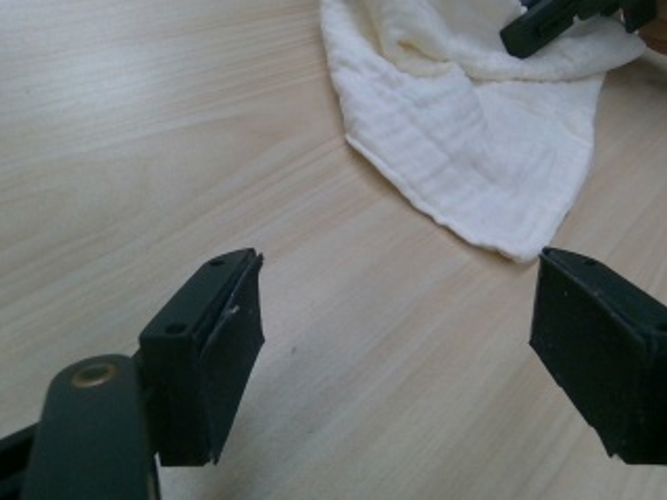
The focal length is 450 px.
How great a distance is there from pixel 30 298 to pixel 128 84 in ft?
0.343

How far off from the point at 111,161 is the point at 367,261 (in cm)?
10.2

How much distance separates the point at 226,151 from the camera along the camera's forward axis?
18.7 cm

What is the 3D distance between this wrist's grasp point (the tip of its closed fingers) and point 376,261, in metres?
0.058

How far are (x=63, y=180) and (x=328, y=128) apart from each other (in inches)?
4.26

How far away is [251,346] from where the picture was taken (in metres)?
0.093

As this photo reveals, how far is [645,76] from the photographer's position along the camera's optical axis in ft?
1.047

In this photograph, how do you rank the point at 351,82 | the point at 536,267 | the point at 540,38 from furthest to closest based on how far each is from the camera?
the point at 540,38
the point at 351,82
the point at 536,267

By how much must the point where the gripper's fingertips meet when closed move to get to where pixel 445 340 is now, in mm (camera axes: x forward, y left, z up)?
(45, -24, -24)

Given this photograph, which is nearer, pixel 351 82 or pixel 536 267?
pixel 536 267

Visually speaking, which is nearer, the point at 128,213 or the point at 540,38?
the point at 128,213

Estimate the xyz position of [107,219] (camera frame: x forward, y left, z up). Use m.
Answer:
(0.157, 0.077, 0.010)

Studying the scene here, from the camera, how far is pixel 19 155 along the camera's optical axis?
16.5 centimetres

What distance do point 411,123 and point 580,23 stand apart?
0.525 ft

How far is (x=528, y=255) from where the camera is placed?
18.5 centimetres

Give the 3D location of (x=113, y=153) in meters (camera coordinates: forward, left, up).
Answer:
(0.174, 0.083, 0.037)

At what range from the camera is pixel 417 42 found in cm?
25.2

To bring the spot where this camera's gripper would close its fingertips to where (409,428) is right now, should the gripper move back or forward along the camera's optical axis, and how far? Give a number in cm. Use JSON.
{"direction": "forward", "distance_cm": 2.5}

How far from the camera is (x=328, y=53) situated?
240 mm

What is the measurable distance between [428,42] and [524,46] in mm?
65

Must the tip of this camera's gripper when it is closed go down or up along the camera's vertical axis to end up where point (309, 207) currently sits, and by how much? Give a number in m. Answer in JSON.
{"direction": "up", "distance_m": 0.024}

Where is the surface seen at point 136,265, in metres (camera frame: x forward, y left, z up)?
(0.150, 0.064, -0.005)

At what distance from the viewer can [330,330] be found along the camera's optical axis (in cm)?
15.1

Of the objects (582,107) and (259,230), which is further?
(582,107)

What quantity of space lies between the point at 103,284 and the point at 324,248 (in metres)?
0.074

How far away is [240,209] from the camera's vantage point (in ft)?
0.563

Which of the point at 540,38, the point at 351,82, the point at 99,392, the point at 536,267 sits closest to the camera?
the point at 99,392
